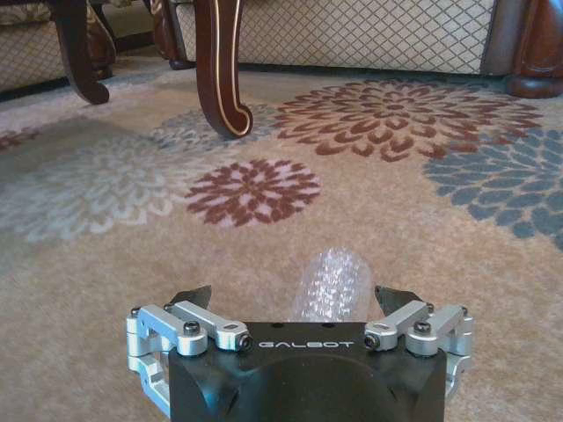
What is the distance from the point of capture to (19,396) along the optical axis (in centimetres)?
29.8

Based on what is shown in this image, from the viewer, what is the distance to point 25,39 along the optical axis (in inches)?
57.18

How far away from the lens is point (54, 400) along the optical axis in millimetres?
291

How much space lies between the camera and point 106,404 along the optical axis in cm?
28.2
